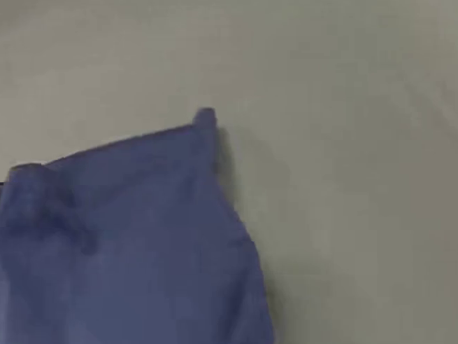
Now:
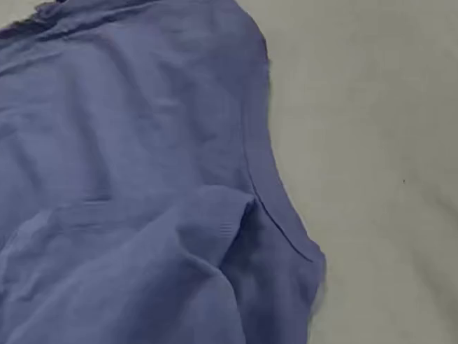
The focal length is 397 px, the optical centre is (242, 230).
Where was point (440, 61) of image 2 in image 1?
[337, 64]
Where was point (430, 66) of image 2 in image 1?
[323, 76]
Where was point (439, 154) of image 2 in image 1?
[342, 235]
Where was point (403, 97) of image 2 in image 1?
[284, 145]
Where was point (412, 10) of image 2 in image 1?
out of view
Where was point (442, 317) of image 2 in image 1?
out of view
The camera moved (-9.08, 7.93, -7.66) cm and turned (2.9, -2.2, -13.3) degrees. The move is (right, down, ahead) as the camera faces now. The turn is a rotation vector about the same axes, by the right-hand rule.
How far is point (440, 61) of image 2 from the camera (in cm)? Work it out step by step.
Same point in image 1: (337, 64)
Lens distortion: too large to triangulate
Estimated depth ≈ 32.1 cm
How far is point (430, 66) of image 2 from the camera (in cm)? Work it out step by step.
Same point in image 1: (323, 76)
Lens distortion: too large to triangulate
Estimated depth ≈ 31.7 cm
